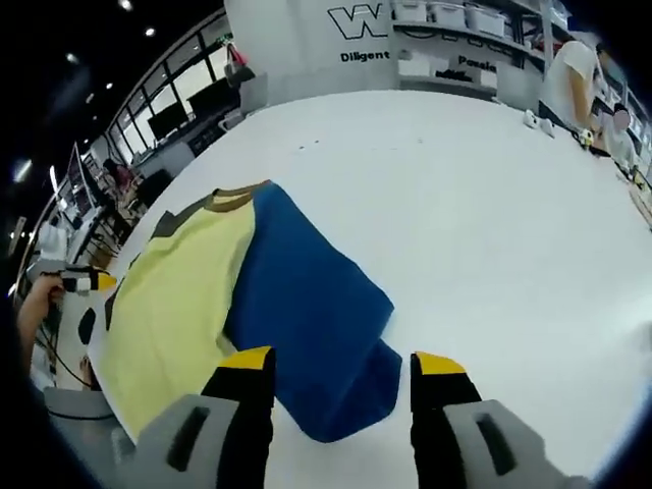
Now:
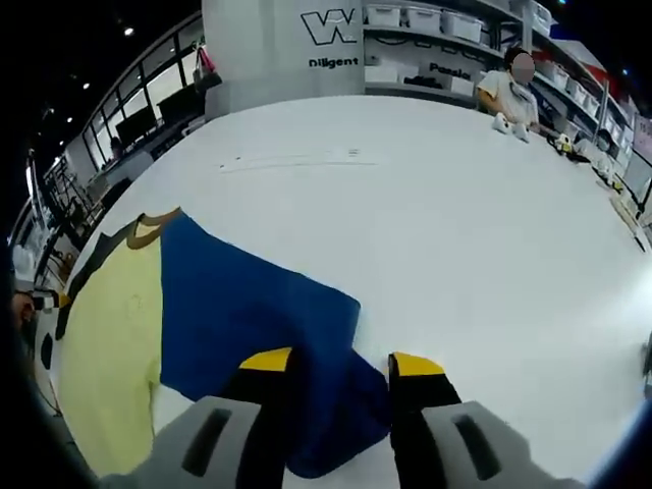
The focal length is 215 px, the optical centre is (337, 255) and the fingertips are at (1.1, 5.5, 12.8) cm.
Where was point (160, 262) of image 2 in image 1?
[253, 222]
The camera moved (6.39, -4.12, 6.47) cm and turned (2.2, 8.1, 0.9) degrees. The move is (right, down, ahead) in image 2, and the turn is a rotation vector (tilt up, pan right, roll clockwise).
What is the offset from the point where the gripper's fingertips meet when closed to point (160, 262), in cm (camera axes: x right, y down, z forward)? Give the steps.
Same point in image 1: (253, 222)
Lens distortion: too large to triangulate
Estimated depth ~ 18.1 cm
Right of the camera ~ -19.8 cm
Down from the camera ~ 0.8 cm
Offset = (right, down, depth) - fingertips = (-19.8, 0.8, 18.1) - (1.1, 5.5, 12.8) = (-20.9, -4.7, 5.3) cm
Would the fingertips close on that exact spot? no
